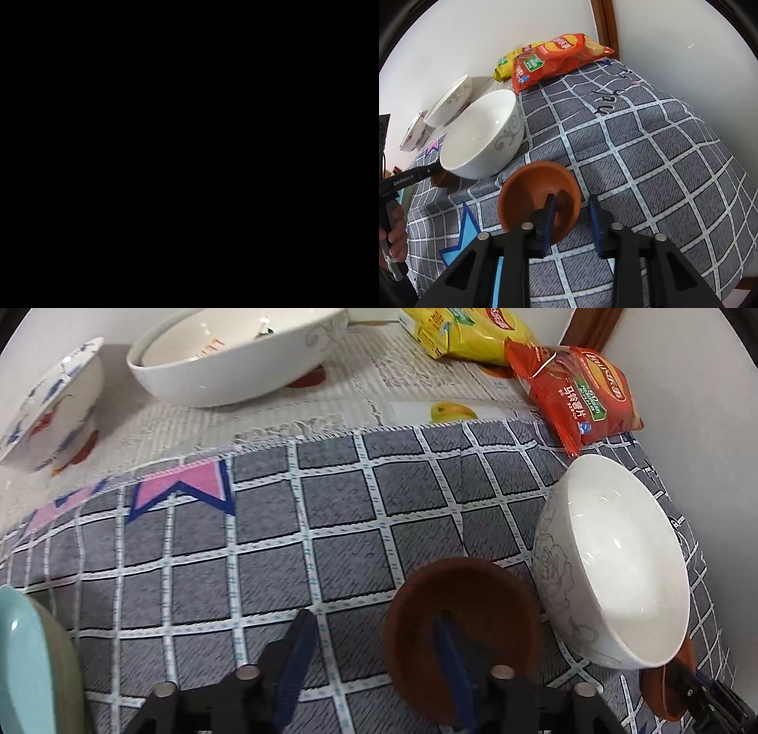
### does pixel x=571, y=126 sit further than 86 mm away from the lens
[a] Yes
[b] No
a

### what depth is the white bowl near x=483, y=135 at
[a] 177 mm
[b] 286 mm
a

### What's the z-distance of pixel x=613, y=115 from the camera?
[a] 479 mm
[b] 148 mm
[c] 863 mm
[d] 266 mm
b

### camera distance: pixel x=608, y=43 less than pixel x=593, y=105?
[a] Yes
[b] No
b

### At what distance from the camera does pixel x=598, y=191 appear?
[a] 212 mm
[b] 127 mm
b

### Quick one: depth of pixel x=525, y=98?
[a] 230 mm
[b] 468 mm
a

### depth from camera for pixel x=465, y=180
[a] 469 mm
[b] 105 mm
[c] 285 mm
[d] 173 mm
d

